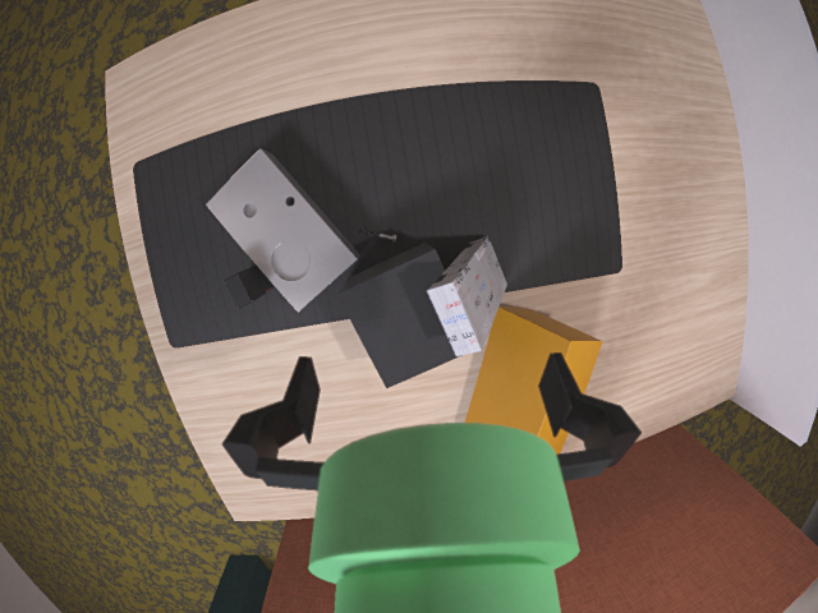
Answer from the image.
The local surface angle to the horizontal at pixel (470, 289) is 62°.
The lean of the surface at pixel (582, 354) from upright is 67°.
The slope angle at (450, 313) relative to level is 28°.
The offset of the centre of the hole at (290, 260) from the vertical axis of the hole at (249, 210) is 6cm.
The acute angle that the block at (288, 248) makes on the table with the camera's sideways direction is 50°.
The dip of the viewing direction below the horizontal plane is 76°.
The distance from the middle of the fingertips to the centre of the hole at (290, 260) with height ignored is 11cm.
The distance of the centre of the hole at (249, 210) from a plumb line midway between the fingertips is 16cm.
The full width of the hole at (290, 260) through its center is 4cm.
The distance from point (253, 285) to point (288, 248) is 4cm.
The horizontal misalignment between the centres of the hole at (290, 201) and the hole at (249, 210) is 4cm.
